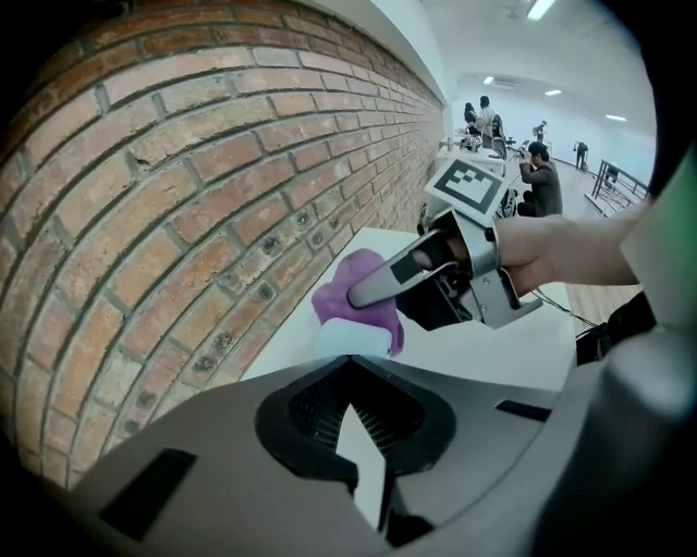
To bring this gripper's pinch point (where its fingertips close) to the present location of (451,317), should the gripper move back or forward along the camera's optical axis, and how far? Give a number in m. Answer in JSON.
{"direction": "forward", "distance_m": 0.054}

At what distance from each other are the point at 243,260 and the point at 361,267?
0.206m

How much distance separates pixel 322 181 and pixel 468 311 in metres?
0.392

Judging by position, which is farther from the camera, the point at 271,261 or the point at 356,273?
the point at 271,261

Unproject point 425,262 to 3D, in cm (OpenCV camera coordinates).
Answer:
(6.9, -1.3, 13.8)

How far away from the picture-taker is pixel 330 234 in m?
0.434

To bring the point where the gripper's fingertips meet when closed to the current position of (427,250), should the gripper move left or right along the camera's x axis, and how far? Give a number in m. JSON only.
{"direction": "right", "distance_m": 0.064}

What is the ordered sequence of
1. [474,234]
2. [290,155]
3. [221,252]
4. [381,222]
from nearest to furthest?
[474,234]
[221,252]
[290,155]
[381,222]

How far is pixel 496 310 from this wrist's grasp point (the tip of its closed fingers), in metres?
0.122

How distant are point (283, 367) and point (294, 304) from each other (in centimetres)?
14.4

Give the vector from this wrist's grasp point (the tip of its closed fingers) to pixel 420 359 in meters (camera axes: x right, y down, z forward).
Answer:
(0.121, 0.091, 0.147)

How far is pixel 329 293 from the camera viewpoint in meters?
0.180

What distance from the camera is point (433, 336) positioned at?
10.82 inches

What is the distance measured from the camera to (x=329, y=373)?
8.0 centimetres

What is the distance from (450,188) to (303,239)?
305 mm

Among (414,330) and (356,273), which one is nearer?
(356,273)

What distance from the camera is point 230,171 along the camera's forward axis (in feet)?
0.648

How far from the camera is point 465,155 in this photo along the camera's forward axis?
1.172m

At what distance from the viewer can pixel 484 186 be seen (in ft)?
0.362

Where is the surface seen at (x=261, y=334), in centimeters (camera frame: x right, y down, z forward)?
(-18.0, 12.1, 31.7)

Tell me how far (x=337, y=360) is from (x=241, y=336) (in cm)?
27.6

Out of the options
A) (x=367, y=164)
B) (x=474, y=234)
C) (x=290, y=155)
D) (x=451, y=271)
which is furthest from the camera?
(x=367, y=164)

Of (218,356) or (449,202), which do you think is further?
(218,356)

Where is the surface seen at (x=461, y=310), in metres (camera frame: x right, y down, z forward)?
(0.125, 0.036, 0.157)

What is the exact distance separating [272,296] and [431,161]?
212.5 cm

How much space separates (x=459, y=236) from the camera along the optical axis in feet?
0.406

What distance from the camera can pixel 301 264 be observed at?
372 mm
